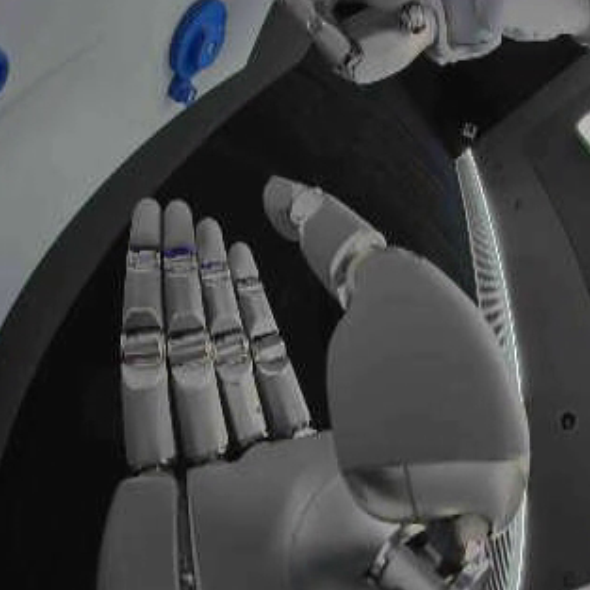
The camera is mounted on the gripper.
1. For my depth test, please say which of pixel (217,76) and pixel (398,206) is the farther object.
pixel (398,206)
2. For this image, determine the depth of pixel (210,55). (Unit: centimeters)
17.2 cm
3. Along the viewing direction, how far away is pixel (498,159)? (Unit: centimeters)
177.0 cm
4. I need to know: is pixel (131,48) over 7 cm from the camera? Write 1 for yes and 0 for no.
1
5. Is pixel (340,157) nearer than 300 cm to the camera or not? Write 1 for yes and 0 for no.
1
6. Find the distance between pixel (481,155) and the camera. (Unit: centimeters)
202.9 cm
